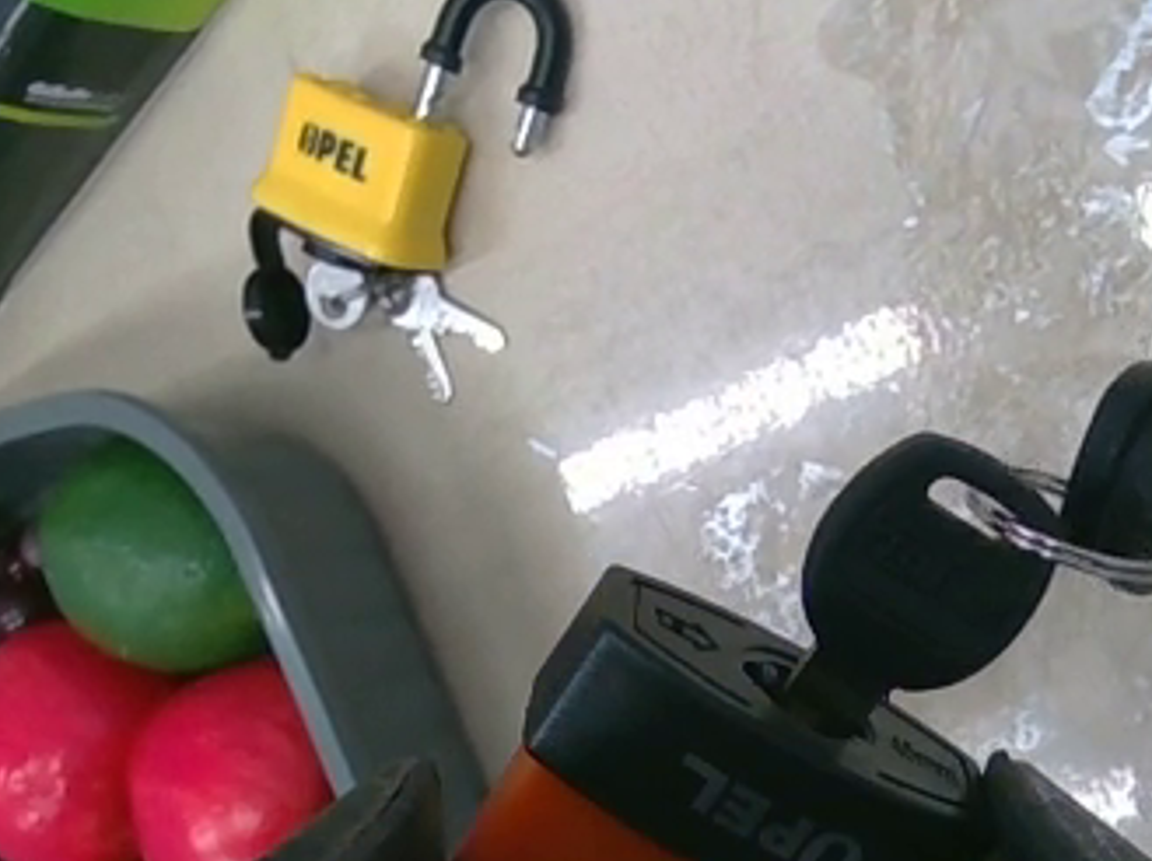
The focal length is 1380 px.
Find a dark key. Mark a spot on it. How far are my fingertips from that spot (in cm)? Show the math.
Where the fingertips would meet: pixel (715, 792), depth ≈ 14.9 cm
Dark key: pixel (915, 596), depth ≈ 14.1 cm
Forward = object depth - fingertip depth = 14.1 - 14.9 = -0.8 cm
Right of the fingertips ≈ 2.1 cm
Down from the fingertips ≈ -2.1 cm
Straight-line distance = √(forward² + right² + down²) = √((-0.8)² + 2.1² + (-2.1)²) = 3.1 cm
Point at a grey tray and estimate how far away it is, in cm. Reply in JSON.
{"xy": [292, 516], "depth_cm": 35.4}
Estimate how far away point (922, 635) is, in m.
0.142
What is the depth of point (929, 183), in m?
0.295
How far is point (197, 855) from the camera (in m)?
0.345
